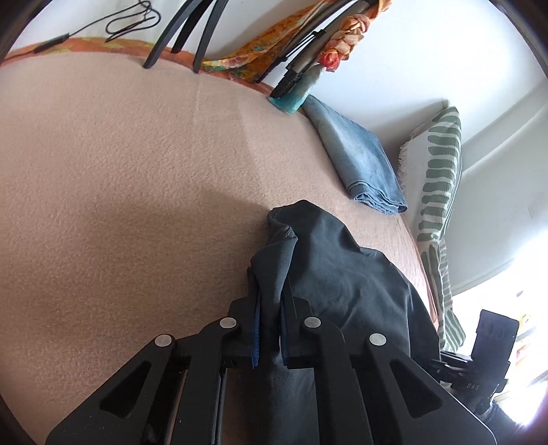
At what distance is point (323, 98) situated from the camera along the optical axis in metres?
0.436

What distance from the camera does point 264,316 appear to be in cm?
9.5

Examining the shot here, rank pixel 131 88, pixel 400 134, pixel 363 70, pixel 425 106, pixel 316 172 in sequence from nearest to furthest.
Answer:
1. pixel 131 88
2. pixel 316 172
3. pixel 363 70
4. pixel 425 106
5. pixel 400 134

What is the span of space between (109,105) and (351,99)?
0.538m

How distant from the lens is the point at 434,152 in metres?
0.525

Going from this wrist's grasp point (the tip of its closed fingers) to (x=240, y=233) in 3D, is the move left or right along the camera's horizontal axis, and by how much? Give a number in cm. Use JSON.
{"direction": "left", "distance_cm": 2.2}

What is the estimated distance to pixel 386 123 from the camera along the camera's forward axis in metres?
0.556

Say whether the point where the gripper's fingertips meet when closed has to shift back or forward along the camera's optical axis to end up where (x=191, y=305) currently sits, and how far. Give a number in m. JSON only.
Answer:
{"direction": "back", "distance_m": 0.020}

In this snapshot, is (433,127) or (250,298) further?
(433,127)

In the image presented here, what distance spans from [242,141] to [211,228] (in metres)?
0.115

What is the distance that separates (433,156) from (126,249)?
0.815m

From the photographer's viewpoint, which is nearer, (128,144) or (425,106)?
(128,144)

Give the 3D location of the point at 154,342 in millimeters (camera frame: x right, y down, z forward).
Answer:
(-44, 43, 62)

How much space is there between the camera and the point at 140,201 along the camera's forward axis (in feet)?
0.384

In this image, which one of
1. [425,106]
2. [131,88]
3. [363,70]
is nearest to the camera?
[131,88]

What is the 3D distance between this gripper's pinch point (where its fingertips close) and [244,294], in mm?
21

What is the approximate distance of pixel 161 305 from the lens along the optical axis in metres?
0.099

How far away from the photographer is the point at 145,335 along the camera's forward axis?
8.5cm

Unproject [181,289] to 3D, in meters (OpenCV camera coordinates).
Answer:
(-0.052, 0.036, 0.111)

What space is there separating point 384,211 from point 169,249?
1.395 feet

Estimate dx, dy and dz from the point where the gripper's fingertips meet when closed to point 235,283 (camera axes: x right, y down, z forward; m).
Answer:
(-0.023, 0.003, 0.005)

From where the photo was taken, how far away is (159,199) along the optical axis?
126 mm

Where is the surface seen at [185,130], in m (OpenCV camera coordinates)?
(-0.078, -0.088, 0.167)

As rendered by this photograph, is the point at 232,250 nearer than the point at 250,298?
No

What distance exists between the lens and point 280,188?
0.696 feet

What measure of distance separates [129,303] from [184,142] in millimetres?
134

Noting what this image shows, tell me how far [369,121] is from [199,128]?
570 mm
